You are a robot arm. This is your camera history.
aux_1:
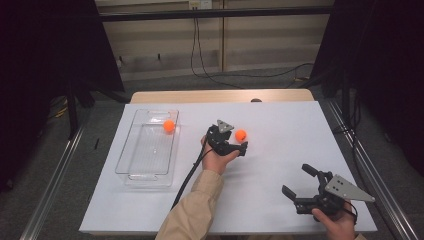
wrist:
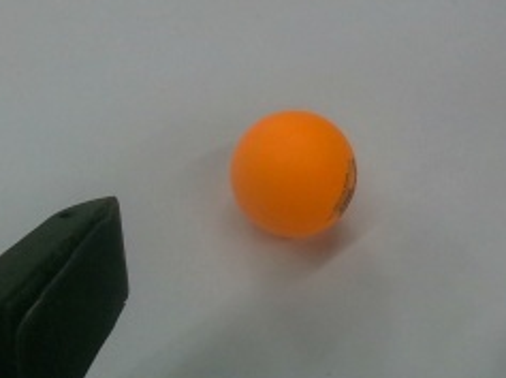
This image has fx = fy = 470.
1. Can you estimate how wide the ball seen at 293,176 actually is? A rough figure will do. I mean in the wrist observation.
roughly 0.04 metres
